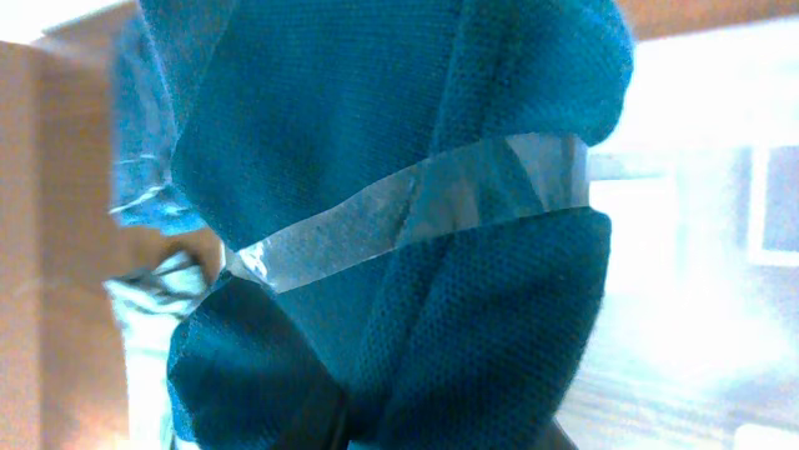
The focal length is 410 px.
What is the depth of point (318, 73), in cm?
11.3
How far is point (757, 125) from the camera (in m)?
0.233
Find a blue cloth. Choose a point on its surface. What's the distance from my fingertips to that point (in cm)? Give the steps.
Where the fingertips would meet: at (395, 372), depth ≈ 9.5 cm
Blue cloth: at (151, 205), depth ≈ 46.1 cm
Forward = object depth - fingertip depth = 46.1 - 9.5 = 36.6 cm
Right of the fingertips ≈ -27.9 cm
Down from the fingertips ≈ -5.5 cm
Distance = sqrt(forward^2 + right^2 + down^2) = sqrt(36.6^2 + (-27.9)^2 + (-5.5)^2) = 46.3 cm
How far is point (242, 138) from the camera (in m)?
0.123
